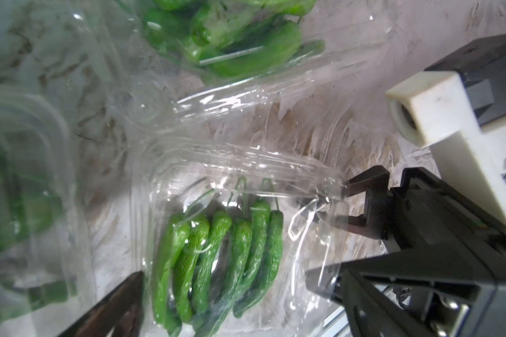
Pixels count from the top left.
Operator: Teleop check — nudging the hand 1 cm forward, would it still be short of the container located at (x=32, y=274)? Reply YES or NO.
Robot: YES.
Operator: what's the side-to-side gap from the fingers to the container located at (x=32, y=274)
Robot: Left by 14 cm.
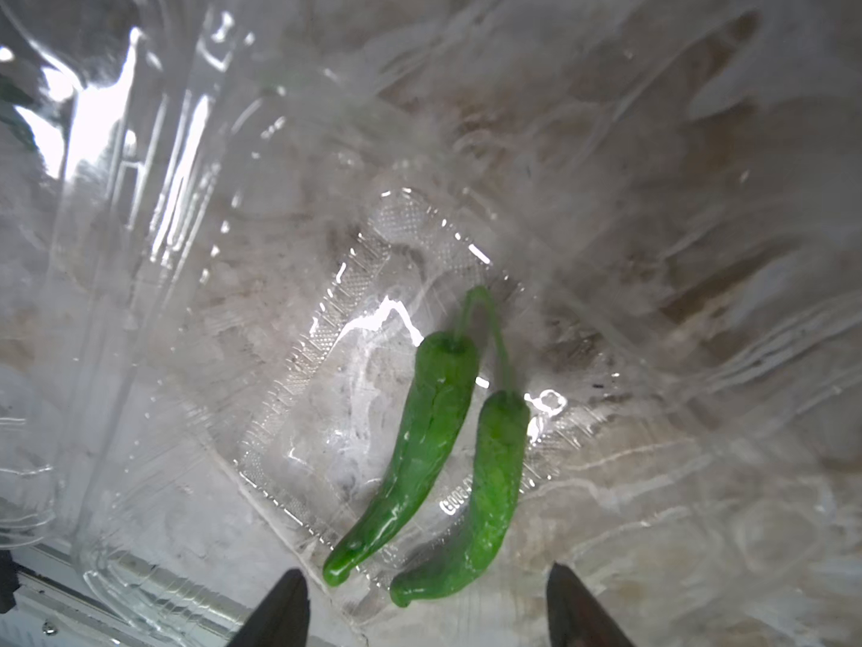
Operator: Teleop check — nudging the hand 2 cm forward, would it still be short of the small green pepper located at (x=458, y=563)? Reply YES or NO.
Robot: YES.
Operator: what's the side-to-side gap from the fingers to the small green pepper located at (x=458, y=563)
Robot: Right by 1 cm.
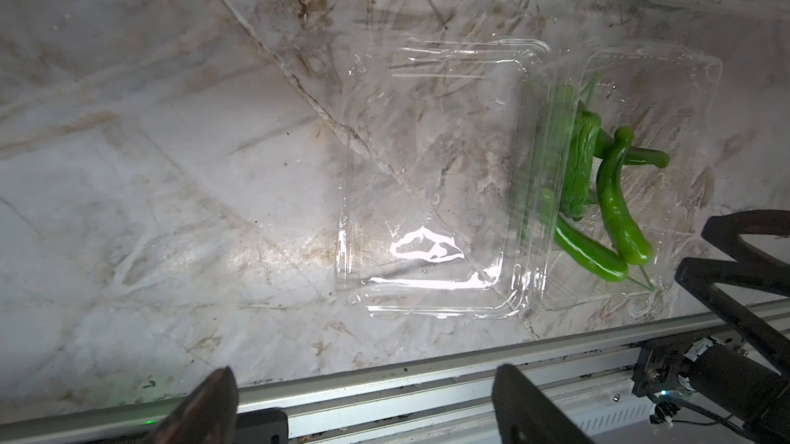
Operator: Teleop check — nudging the hand 9.8 cm forward, would it still be short of the small green pepper located at (x=627, y=238)? Reply YES or NO.
Robot: YES.
Operator: what's the side-to-side gap from the fingers to the container located at (x=459, y=121)
Robot: Right by 7 cm.
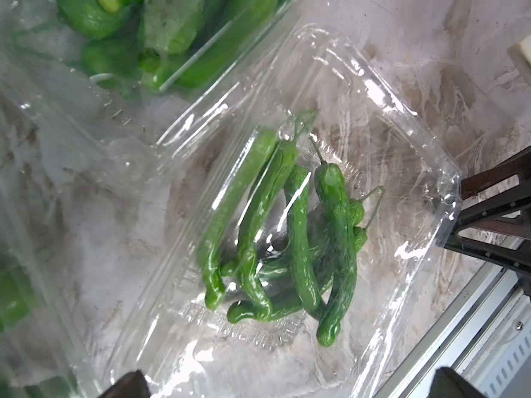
Operator: Teleop check — nudging the hand 5 cm forward, would it still be short of the container located at (x=248, y=377)? Reply YES or NO.
Robot: YES.
Operator: what's the side-to-side gap from the fingers to the small green pepper located at (x=90, y=21)
Robot: Left by 8 cm.
